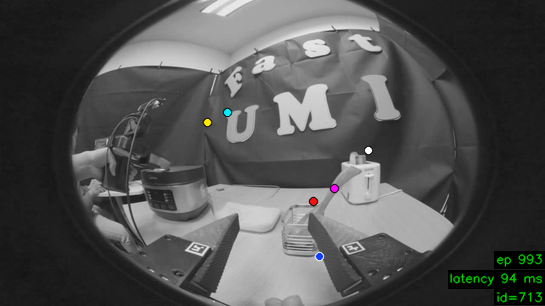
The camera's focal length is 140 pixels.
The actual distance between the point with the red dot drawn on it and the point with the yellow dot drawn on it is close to 1.188 m.
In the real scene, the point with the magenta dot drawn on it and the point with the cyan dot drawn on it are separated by 1.150 m, point to point.
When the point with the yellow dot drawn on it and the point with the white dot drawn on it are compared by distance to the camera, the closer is the point with the white dot drawn on it.
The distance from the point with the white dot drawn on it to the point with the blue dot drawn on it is 0.612 m.
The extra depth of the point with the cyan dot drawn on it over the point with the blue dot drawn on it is 0.896 m.
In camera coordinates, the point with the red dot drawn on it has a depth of 0.559 m.
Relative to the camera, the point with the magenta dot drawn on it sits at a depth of 0.244 m.
